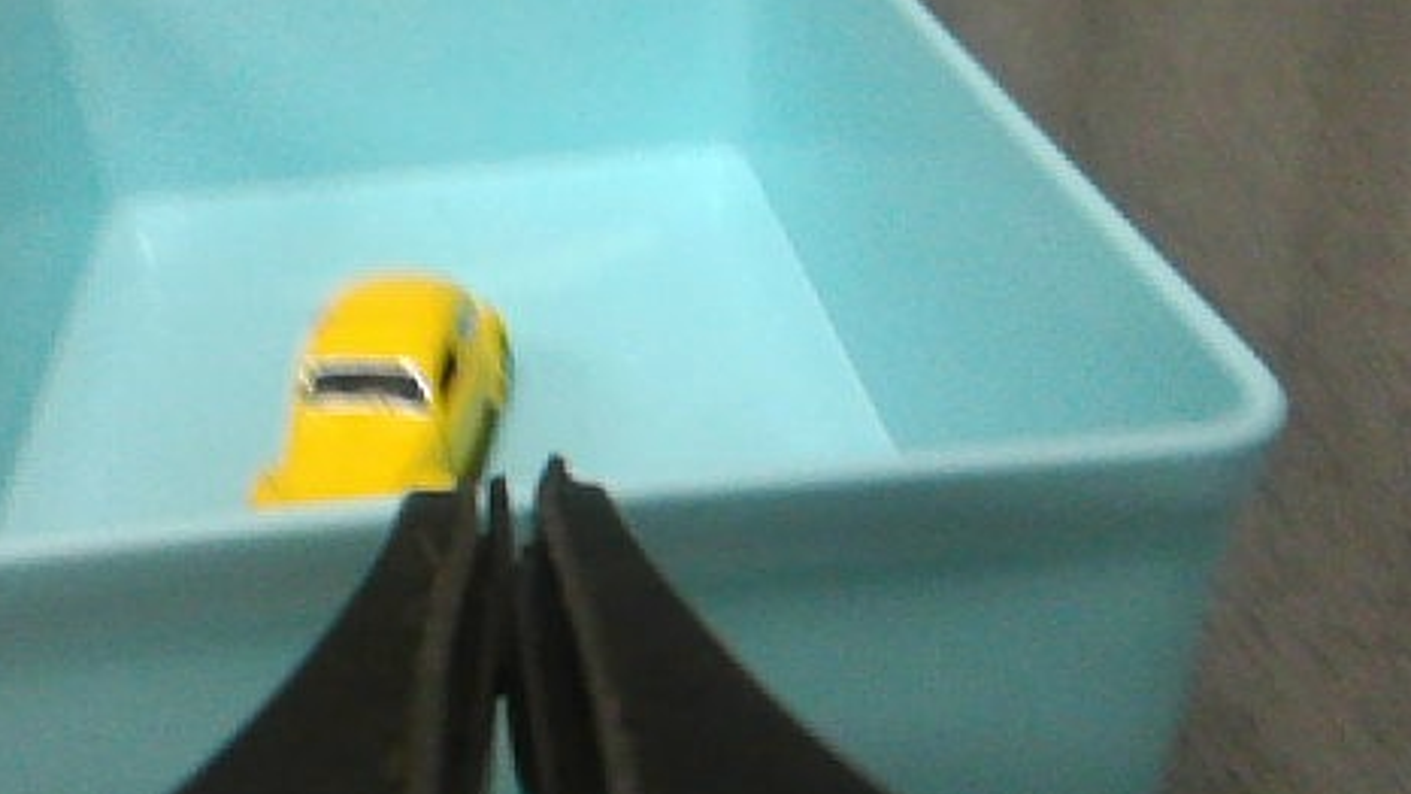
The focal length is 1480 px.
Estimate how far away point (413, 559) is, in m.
0.106
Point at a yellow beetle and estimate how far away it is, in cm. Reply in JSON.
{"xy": [410, 365], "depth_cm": 34.2}
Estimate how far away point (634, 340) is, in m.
0.413
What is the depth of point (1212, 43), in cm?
57.5
